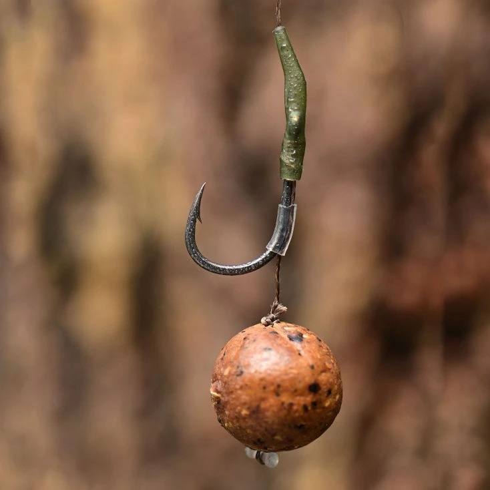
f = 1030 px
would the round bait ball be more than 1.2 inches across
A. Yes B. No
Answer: B
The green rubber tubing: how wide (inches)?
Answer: 0.1 inches
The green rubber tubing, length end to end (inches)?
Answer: 0.7 inches
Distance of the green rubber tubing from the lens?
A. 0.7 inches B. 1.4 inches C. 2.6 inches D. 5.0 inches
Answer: D
